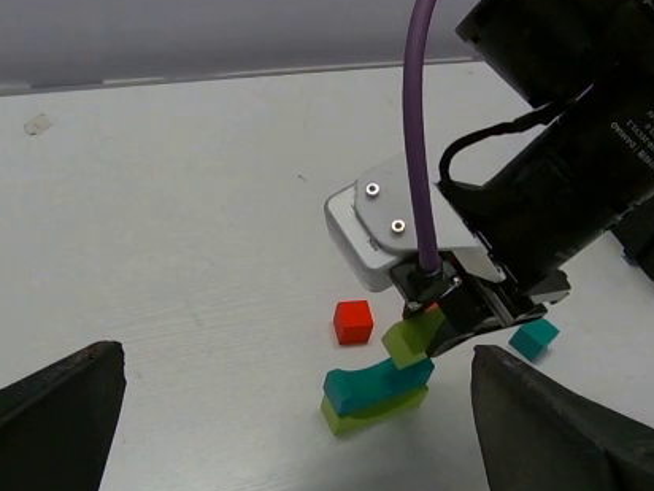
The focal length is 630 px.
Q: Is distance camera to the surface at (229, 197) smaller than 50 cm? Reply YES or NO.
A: NO.
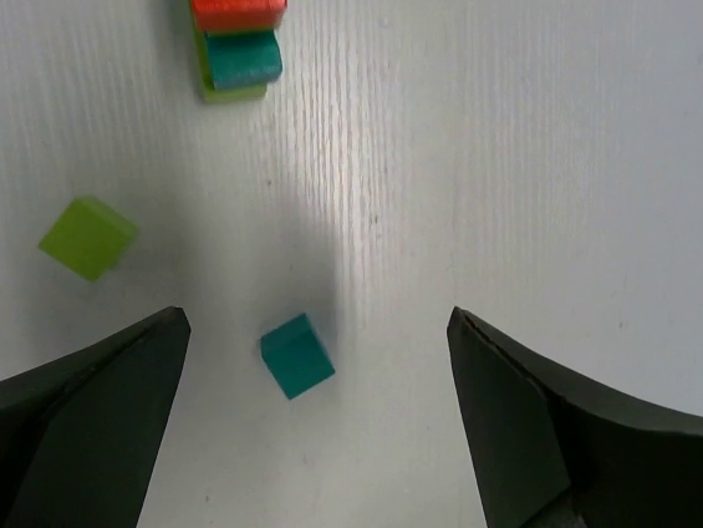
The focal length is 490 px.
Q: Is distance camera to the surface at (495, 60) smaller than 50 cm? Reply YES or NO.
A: YES.
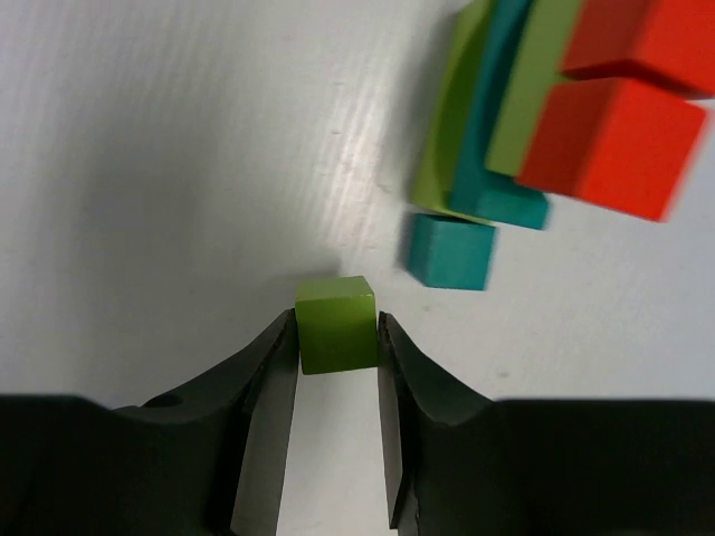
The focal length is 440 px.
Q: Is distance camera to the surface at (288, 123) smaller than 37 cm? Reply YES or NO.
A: YES.
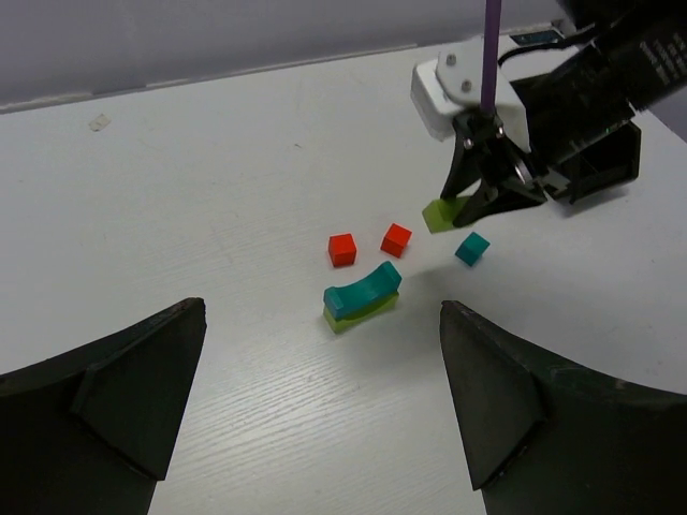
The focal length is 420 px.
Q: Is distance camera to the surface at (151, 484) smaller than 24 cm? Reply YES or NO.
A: YES.
